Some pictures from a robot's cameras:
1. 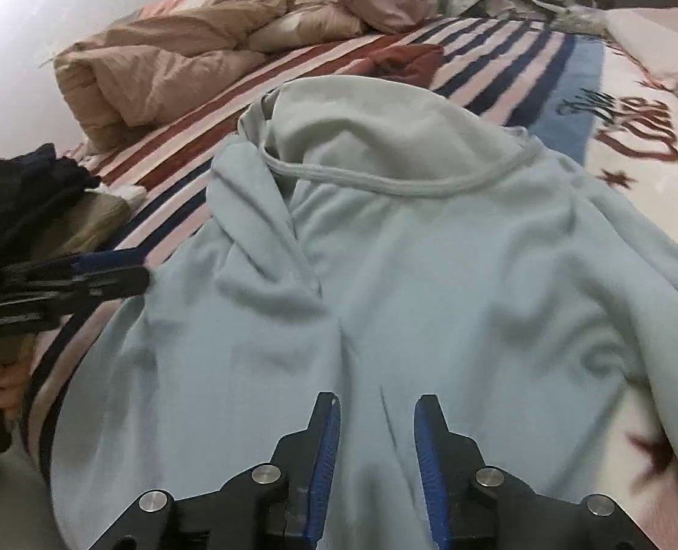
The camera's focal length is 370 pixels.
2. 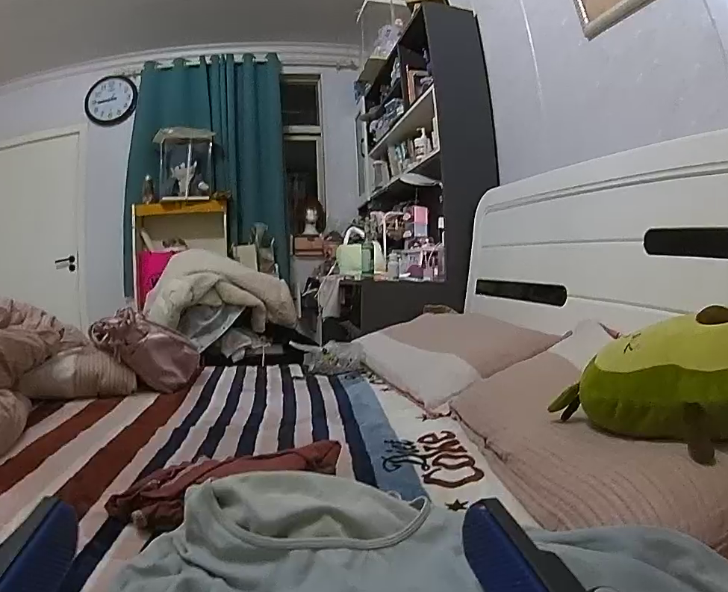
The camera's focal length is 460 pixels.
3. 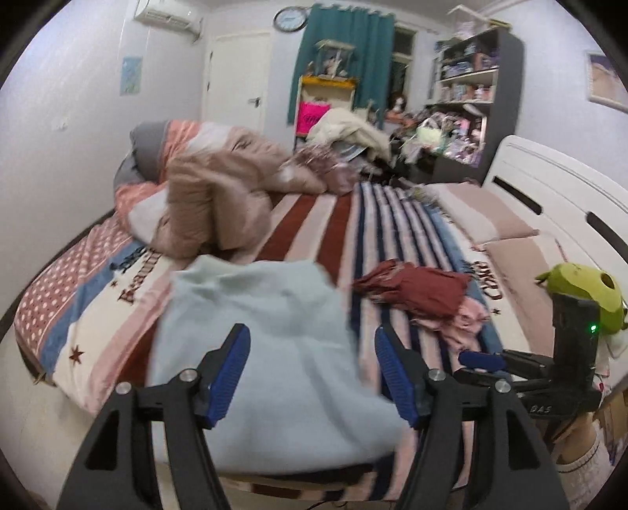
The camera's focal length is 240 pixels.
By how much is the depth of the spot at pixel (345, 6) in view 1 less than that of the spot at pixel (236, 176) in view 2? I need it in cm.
216.7 cm
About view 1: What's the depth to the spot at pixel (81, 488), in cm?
16.9 cm
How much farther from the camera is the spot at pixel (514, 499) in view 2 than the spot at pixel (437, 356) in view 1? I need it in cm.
41.2 cm
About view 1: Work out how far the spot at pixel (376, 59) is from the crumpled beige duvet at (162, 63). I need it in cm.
59.5 cm
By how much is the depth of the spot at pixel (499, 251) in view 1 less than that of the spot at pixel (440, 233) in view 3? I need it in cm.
75.3 cm
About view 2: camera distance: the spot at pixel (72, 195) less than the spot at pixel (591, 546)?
No
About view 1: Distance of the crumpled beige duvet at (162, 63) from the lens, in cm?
63.4 cm
